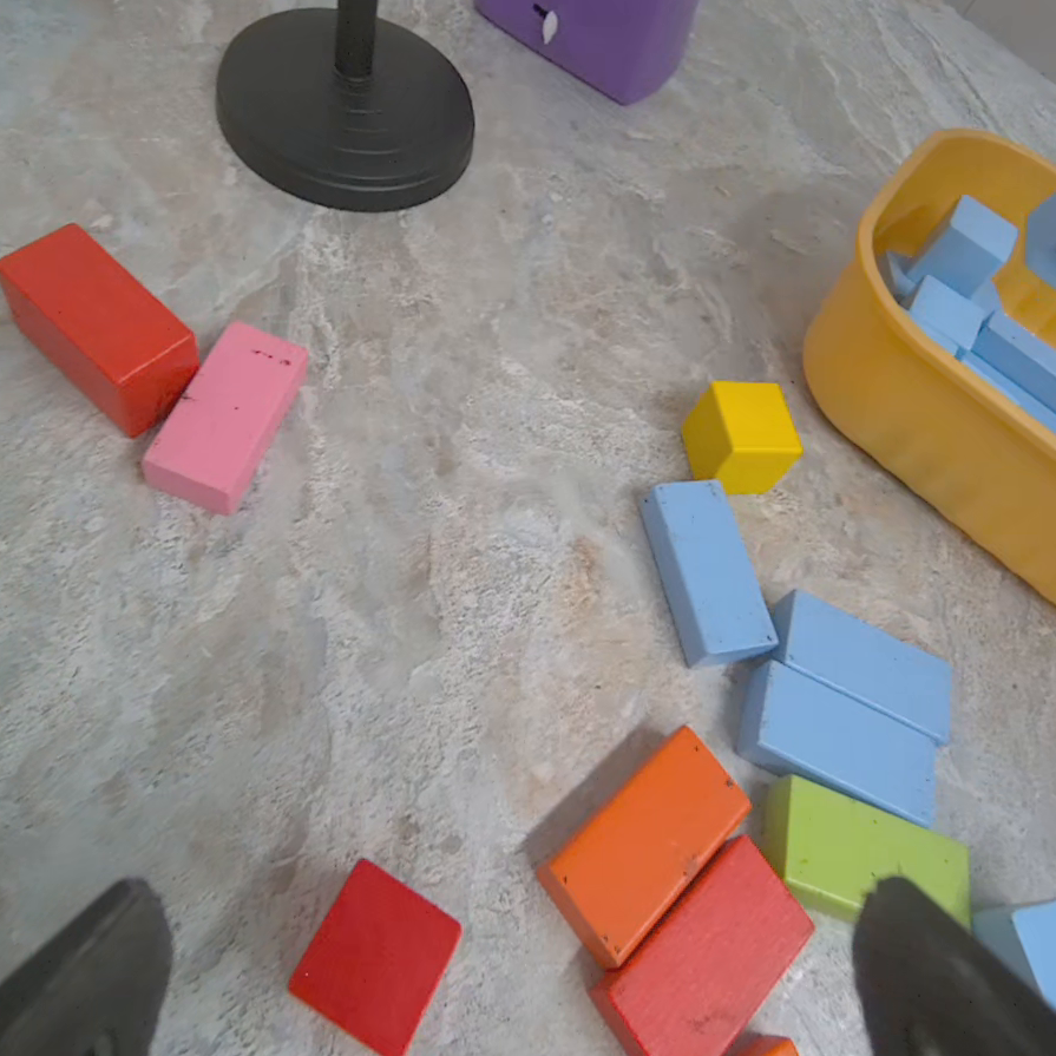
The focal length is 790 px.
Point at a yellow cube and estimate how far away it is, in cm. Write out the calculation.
Position in the image: (741, 438)
Opposite edges: (683, 436), (799, 439)
Apparent span = sqrt((799 - 683)^2 + (439 - 436)^2) = 116 px
Physical span ≈ 4.1 cm
Distance from the camera = focal length * physical span / apparent span = 790 * 4.1 / 116 = 27.9 cm
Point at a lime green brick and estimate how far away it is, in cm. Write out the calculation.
Position in the image: (835, 846)
Opposite edges: (844, 918), (886, 813)
Apparent span = sqrt((886 - 844)^2 + (918 - 813)^2) = 113 px
Physical span ≈ 3.1 cm
Distance from the camera = focal length * physical span / apparent span = 790 * 3.1 / 113 = 21.7 cm
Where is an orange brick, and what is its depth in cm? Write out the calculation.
Position in the image: (631, 860)
Opposite edges: (571, 925), (725, 771)
Apparent span = sqrt((725 - 571)^2 + (925 - 771)^2) = 218 px
Physical span ≈ 5.8 cm
Distance from the camera = focal length * physical span / apparent span = 790 * 5.8 / 218 = 21.0 cm
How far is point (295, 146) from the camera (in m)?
0.313
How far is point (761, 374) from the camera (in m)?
0.333
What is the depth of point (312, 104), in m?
0.324
